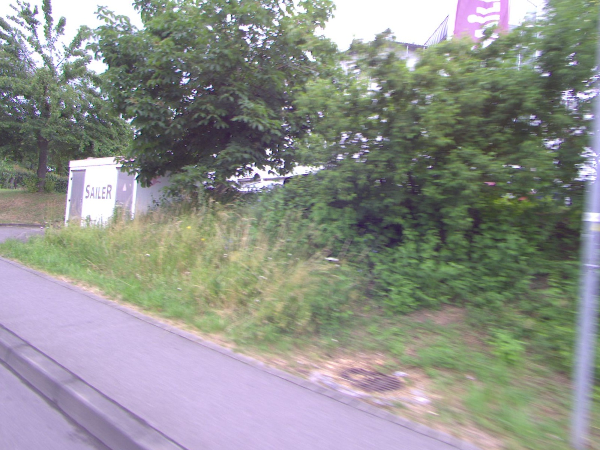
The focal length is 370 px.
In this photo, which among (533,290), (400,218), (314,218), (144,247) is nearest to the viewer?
(533,290)

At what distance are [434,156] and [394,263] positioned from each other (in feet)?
6.11

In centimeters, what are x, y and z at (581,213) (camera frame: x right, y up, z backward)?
(467, 18, -596)

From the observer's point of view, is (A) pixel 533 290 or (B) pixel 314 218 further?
(B) pixel 314 218

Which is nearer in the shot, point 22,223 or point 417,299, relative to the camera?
point 417,299

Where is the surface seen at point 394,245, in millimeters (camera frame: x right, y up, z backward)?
(1653, -336, -6400)

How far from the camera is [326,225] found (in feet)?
19.4

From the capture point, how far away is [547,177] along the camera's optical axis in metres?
4.77

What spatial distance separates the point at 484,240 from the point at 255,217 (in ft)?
13.4

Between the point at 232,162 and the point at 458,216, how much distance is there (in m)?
5.22

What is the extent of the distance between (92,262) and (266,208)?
3.40m

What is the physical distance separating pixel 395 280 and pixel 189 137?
26.4ft

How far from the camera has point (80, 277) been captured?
6.44 m

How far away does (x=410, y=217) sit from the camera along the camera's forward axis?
235 inches

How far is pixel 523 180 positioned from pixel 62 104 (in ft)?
64.6

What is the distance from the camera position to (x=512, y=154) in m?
4.93

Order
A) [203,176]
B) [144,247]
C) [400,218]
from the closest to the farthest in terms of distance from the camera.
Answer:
[400,218] < [144,247] < [203,176]

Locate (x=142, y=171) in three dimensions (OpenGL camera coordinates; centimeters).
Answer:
(-440, 144, -1057)

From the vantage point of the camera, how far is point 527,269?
4993mm

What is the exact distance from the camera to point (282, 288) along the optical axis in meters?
5.19

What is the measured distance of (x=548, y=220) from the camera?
5426 mm

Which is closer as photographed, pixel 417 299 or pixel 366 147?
pixel 417 299

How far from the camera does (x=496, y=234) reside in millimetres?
5305
